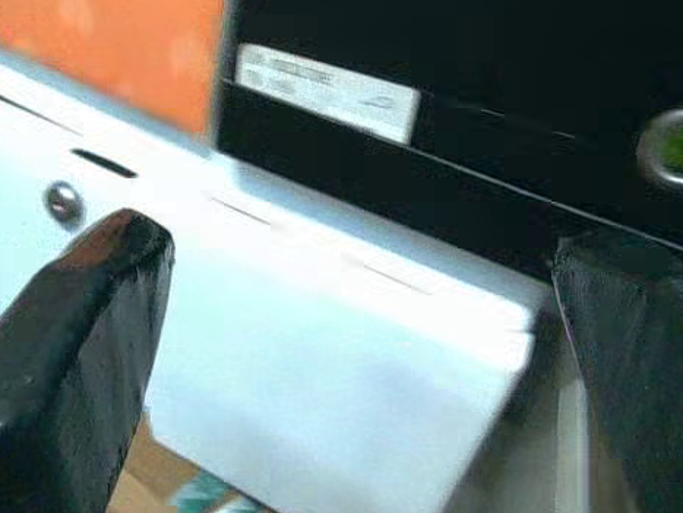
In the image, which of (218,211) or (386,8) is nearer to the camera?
(386,8)

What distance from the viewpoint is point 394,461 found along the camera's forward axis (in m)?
0.251

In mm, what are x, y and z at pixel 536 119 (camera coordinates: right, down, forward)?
(57, -40, 173)

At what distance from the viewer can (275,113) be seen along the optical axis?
0.211 meters

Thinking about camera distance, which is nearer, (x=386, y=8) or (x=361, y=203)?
(x=386, y=8)

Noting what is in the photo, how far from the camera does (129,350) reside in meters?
0.075

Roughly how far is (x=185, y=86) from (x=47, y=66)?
0.084 metres

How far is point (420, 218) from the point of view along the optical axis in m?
0.205

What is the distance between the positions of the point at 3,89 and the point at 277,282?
0.184 m

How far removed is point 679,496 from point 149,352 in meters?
0.070

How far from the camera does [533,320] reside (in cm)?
22.0

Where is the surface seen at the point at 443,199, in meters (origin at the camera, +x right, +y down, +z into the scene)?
(0.034, -0.019, 0.198)

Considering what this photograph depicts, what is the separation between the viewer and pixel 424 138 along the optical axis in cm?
19.1

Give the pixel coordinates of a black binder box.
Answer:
(508, 37)

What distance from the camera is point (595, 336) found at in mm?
90

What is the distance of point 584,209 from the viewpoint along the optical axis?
18.0cm

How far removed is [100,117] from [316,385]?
15.8 cm
